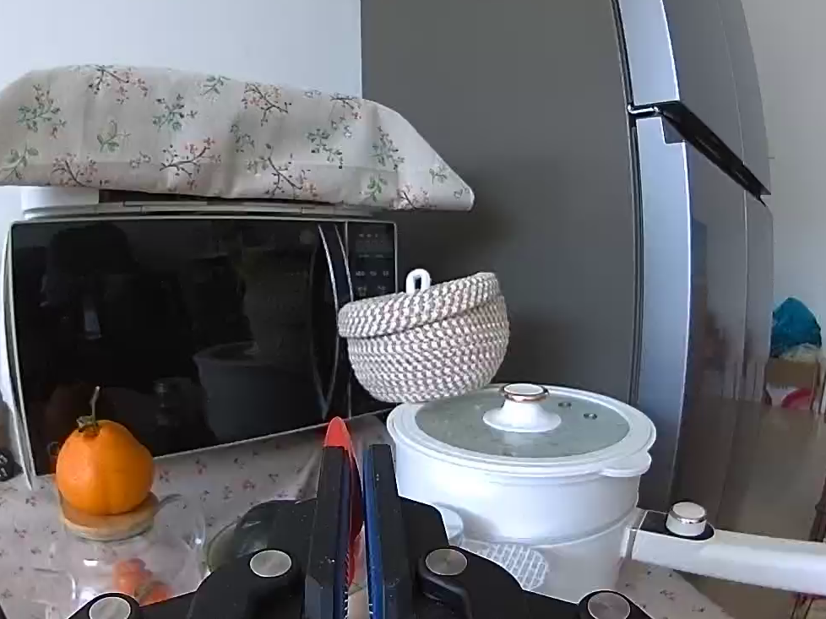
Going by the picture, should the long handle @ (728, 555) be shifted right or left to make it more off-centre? right
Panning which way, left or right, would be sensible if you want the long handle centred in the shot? right
